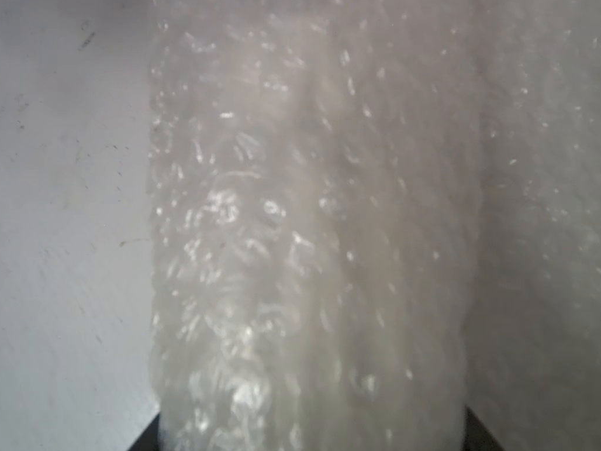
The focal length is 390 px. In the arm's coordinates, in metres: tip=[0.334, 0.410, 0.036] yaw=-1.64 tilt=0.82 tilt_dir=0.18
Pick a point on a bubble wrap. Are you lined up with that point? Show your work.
Bubble wrap: pixel (317, 149)
Going straight down, the gripper lands at: (339, 405)
Offset right in the image ≈ 0.012 m, ignoring height (the point only appears left of the landing spot because of the viewpoint)
Offset up in the image ≈ 0.045 m
Image right, in the arm's axes = (cos(yaw), sin(yaw)) = (cos(-1.64), sin(-1.64)) = (-0.069, -0.998)
Image up, in the arm's axes = (-sin(yaw), cos(yaw)) = (0.998, -0.069)
Move = offset right × image right + offset up × image up = 0.012 × (-0.069, -0.998) + 0.045 × (0.998, -0.069) = (0.044, -0.015) m
Goal = tip + move = (0.334, 0.410) + (0.044, -0.015) = (0.378, 0.395) m
Distance to move = √(0.044² + (-0.015)²) = 0.046 m
Lined up (within 0.02 m)? 0.046 ≥ 0.02, so no
